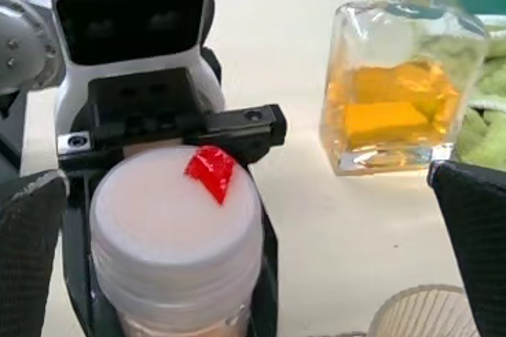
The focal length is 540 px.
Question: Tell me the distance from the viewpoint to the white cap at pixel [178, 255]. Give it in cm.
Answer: approx. 10.7 centimetres

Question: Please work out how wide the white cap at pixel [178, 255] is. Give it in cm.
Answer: approx. 3.6 centimetres

